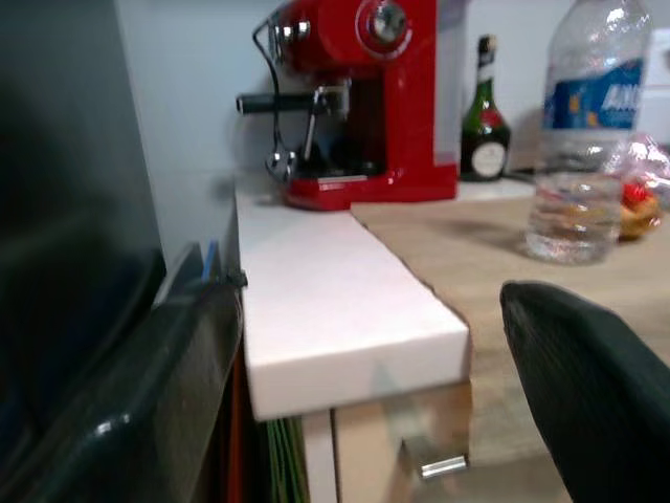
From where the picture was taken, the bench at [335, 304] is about 28 centimeters away.
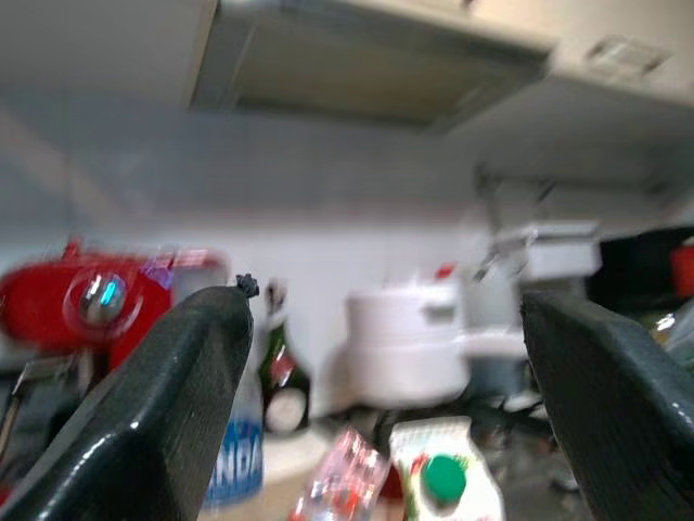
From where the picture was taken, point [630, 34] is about 79 centimeters away.
